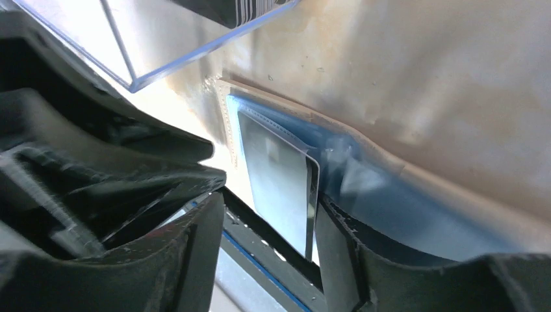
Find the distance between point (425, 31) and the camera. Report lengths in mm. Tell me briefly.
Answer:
Roughly 75 mm.
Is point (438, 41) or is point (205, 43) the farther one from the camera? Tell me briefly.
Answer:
Point (205, 43) is deeper.
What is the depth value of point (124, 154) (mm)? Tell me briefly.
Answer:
It's roughly 122 mm from the lens.
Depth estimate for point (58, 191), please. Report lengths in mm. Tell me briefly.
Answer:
Around 100 mm.
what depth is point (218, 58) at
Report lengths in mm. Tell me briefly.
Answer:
Roughly 144 mm from the viewpoint.
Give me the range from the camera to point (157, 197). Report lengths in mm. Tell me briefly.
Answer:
151 mm.
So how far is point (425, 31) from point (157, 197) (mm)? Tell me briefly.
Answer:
I'd say 141 mm.
